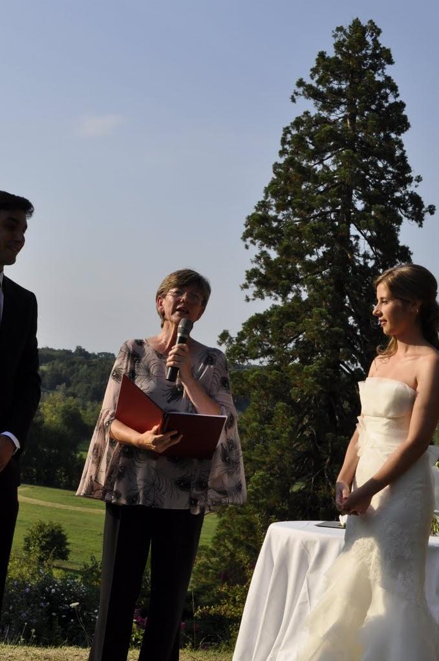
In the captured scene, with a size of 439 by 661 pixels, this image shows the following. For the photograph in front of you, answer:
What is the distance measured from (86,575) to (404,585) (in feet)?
37.8

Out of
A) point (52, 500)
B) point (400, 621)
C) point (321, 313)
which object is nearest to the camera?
point (400, 621)

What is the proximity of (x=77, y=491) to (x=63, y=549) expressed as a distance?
25.3 m

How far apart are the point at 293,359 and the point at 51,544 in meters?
13.3

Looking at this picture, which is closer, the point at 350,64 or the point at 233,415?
the point at 233,415

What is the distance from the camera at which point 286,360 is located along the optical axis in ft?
61.7

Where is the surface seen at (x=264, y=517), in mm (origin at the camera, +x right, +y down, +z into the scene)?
(839, 3476, 17832)

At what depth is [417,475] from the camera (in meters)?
4.78

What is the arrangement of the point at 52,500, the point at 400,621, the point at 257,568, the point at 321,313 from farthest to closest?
the point at 52,500, the point at 321,313, the point at 257,568, the point at 400,621

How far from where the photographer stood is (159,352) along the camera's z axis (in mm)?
5132

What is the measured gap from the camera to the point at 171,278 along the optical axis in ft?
16.5

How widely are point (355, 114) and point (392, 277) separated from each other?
16.0 metres

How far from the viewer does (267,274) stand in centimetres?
1935

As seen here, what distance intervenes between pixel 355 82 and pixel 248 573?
407 inches

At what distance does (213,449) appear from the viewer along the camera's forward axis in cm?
485

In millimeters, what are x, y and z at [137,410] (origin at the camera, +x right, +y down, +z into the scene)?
(-410, 399, 4786)

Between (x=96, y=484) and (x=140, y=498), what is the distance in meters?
0.26

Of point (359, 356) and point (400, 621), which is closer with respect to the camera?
point (400, 621)

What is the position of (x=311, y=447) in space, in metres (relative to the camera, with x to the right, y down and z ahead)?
(1.72, 2.19, 18.10)

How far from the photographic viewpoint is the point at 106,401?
5.15m

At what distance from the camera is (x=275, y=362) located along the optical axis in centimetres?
1888

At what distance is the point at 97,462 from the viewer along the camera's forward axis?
5037 millimetres

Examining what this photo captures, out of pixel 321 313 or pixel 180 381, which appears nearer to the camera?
pixel 180 381
